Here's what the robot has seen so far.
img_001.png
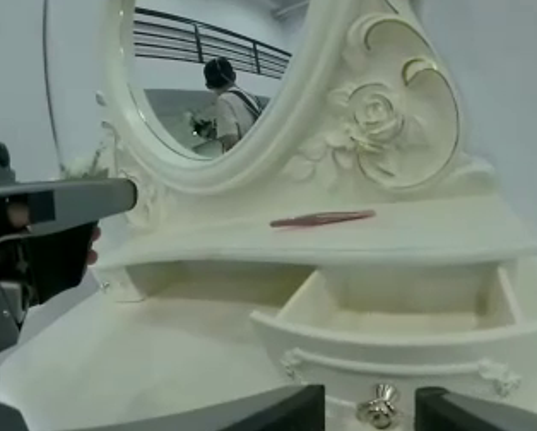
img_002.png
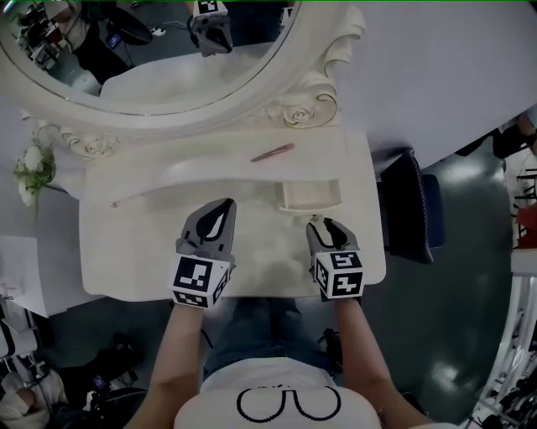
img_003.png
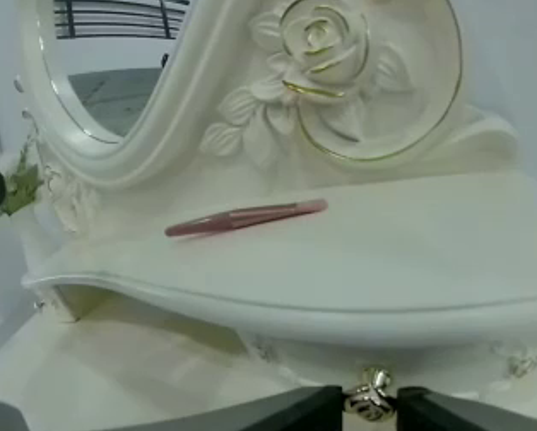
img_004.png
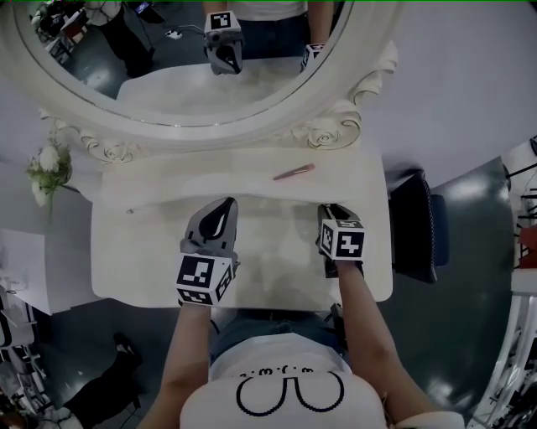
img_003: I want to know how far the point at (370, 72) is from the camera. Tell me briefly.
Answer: Approximately 144 millimeters.
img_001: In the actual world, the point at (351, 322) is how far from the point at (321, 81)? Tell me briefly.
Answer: The distance is about 249 millimeters.
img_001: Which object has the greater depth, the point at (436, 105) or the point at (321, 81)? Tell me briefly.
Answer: The point at (321, 81) is the more distant one.
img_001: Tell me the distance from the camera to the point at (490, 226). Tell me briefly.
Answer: Roughly 139 millimeters from the viewpoint.
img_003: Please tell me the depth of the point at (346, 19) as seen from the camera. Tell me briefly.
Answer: That's 132 millimeters.
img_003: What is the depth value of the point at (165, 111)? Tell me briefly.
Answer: The depth is 238 millimeters.
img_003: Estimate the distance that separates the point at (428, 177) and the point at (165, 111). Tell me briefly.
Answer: It comes to 225 millimeters.
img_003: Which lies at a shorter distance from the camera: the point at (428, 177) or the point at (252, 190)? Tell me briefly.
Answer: The point at (428, 177) sits closer.
